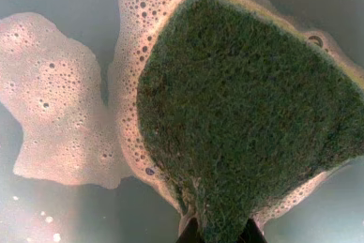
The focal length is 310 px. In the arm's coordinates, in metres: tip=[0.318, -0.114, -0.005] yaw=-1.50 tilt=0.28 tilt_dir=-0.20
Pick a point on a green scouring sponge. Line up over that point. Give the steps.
Green scouring sponge: at (256, 116)
Spot straight below the gripper: (217, 233)
Gap right in the picture ≈ 0.009 m
Gap up in the picture ≈ 0.038 m
Picture right, in the arm's axes = (cos(yaw), sin(yaw)) = (cos(-1.50), sin(-1.50)) = (0.071, -0.997)
Picture up, in the arm's axes = (-sin(yaw), cos(yaw)) = (0.997, 0.071)
Move = gap right × picture right + gap up × picture up = 0.009 × (0.071, -0.997) + 0.038 × (0.997, 0.071) = (0.039, -0.006) m
Goal = tip + move = (0.318, -0.114) + (0.039, -0.006) = (0.357, -0.120) m
Distance to move = √(0.039² + (-0.006)²) = 0.039 m
Lined up before moving (within 0.02 m)? 0.039 ≥ 0.02, so no
